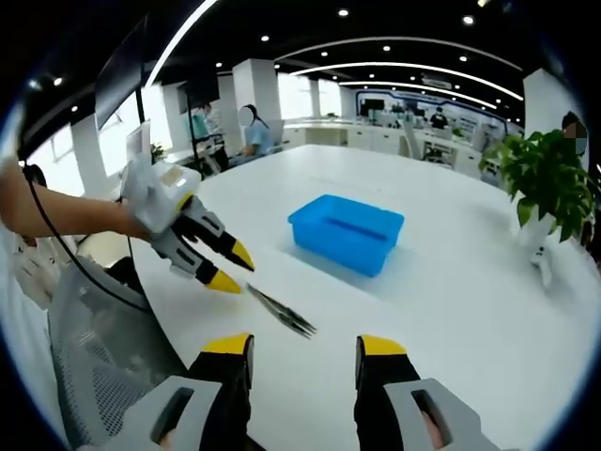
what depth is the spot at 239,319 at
Roughly 23.3 cm
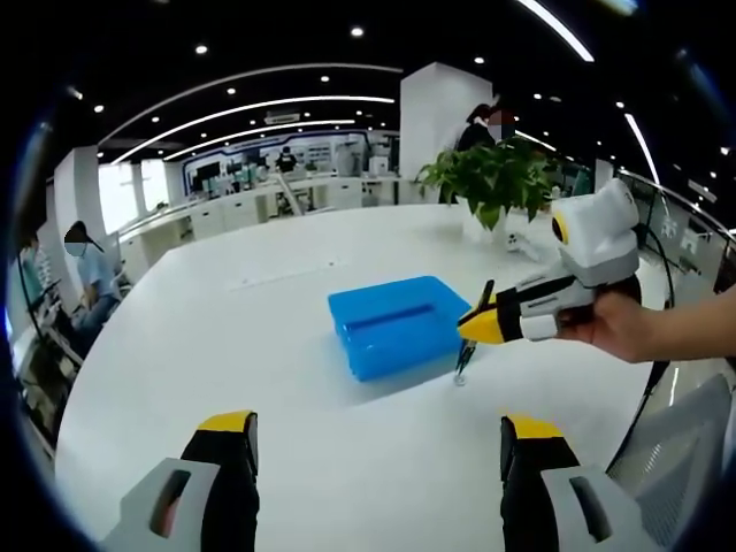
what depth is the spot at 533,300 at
Roughly 17.5 cm
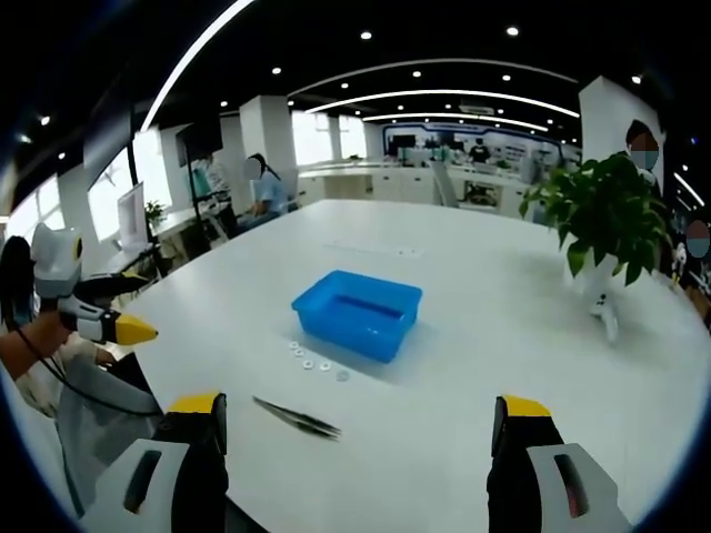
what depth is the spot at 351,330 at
Roughly 30.2 cm
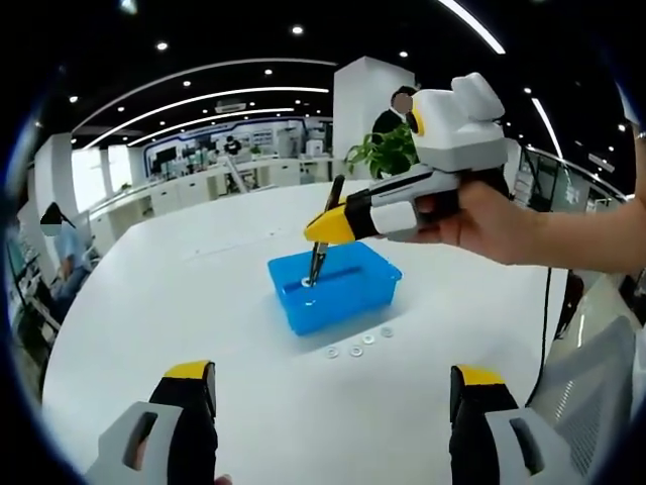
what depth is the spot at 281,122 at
Roughly 426.5 cm
